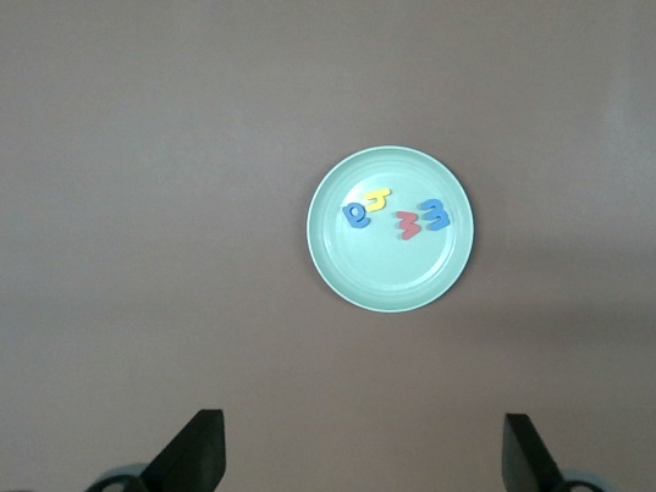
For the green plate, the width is 0.20 metres.
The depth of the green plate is 0.59 metres.
